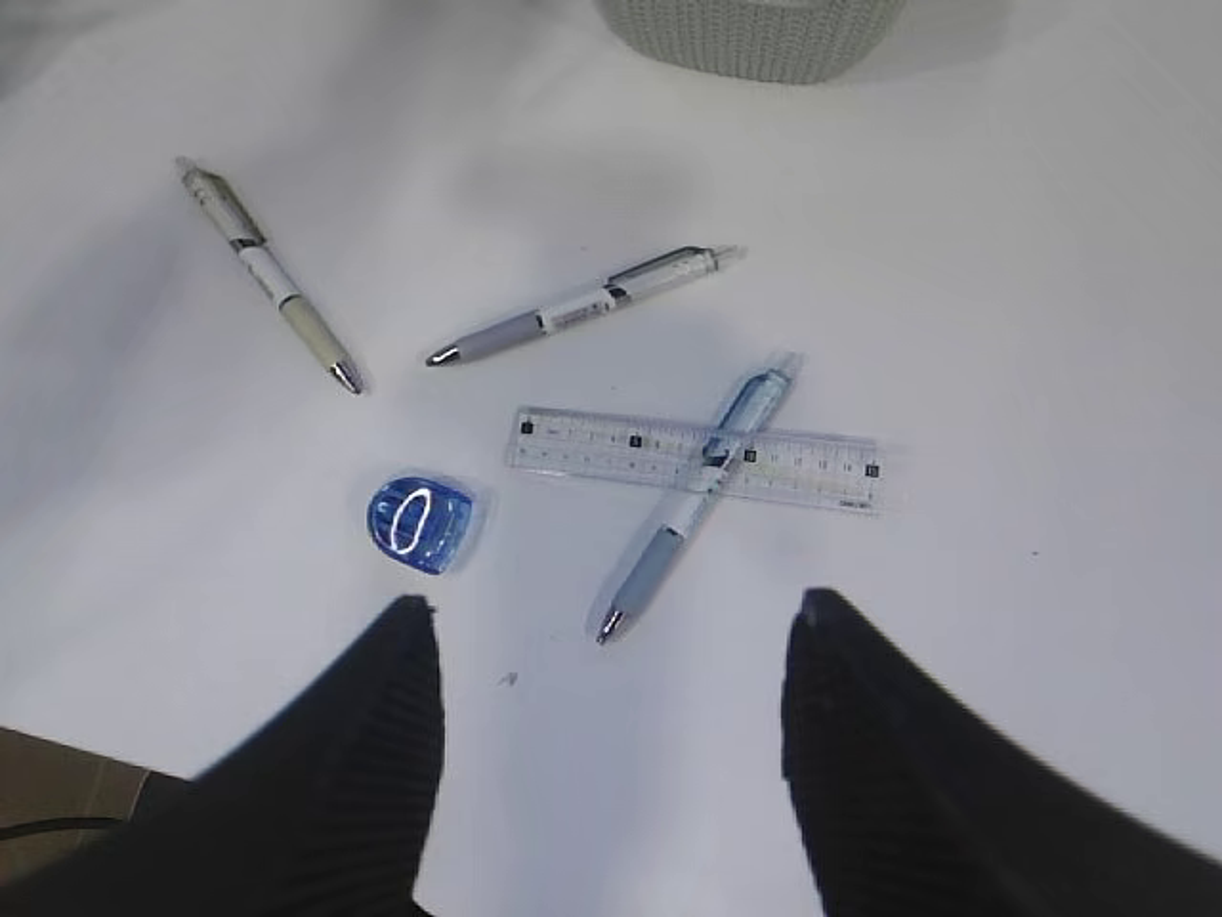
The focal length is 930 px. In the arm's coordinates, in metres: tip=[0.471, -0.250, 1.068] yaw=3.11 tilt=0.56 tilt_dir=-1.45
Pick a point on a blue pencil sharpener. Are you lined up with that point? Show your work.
Blue pencil sharpener: at (417, 516)
Where the gripper would land: (655, 565)
Error right in the image ≈ -0.100 m
Error up in the image ≈ 0.021 m
Image right, in the arm's axes = (cos(yaw), sin(yaw)) = (cos(3.11), sin(3.11)) = (-1.000, 0.032)
Image up, in the arm's axes = (-sin(yaw), cos(yaw)) = (-0.032, -1.000)
Move = error right × image right + error up × image up = -0.100 × (-1.000, 0.032) + 0.021 × (-0.032, -1.000) = (0.099, -0.024) m
Goal = tip + move = (0.471, -0.250) + (0.099, -0.024) = (0.570, -0.274) m
Length of the move = √(0.099² + (-0.024)²) = 0.102 m
Lined up (within 0.02 m)? 0.102 ≥ 0.02, so no
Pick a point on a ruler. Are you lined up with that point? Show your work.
Ruler: at (808, 469)
Where the gripper would land: (655, 565)
Error right in the image ≈ 0.065 m
Error up in the image ≈ 0.040 m
Image right, in the arm's axes = (cos(yaw), sin(yaw)) = (cos(3.11), sin(3.11)) = (-1.000, 0.032)
Image up, in the arm's axes = (-sin(yaw), cos(yaw)) = (-0.032, -1.000)
Move = error right × image right + error up × image up = 0.065 × (-1.000, 0.032) + 0.040 × (-0.032, -1.000) = (-0.066, -0.038) m
Goal = tip + move = (0.471, -0.250) + (-0.066, -0.038) = (0.405, -0.288) m
Length of the move = √((-0.066)² + (-0.038)²) = 0.076 m
Lined up (within 0.02 m)? 0.076 ≥ 0.02, so no
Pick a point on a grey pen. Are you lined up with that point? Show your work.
Grey pen: at (210, 190)
Where the gripper would land: (655, 565)
Error right in the image ≈ -0.208 m
Error up in the image ≈ 0.175 m
Image right, in the arm's axes = (cos(yaw), sin(yaw)) = (cos(3.11), sin(3.11)) = (-1.000, 0.032)
Image up, in the arm's axes = (-sin(yaw), cos(yaw)) = (-0.032, -1.000)
Move = error right × image right + error up × image up = -0.208 × (-1.000, 0.032) + 0.175 × (-0.032, -1.000) = (0.202, -0.182) m
Goal = tip + move = (0.471, -0.250) + (0.202, -0.182) = (0.673, -0.432) m
Length of the move = √(0.202² + (-0.182)²) = 0.272 m
Lined up (within 0.02 m)? 0.272 ≥ 0.02, so no
